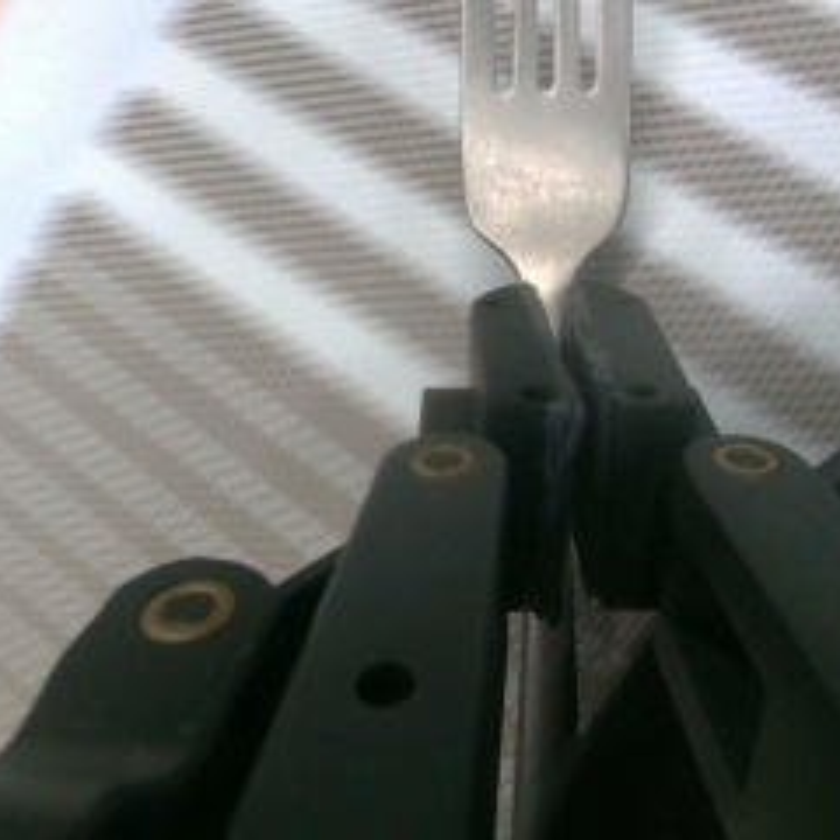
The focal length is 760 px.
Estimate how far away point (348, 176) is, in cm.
13.1
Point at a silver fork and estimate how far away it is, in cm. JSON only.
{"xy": [544, 134], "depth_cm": 11.2}
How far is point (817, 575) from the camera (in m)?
0.064
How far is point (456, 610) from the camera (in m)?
0.060
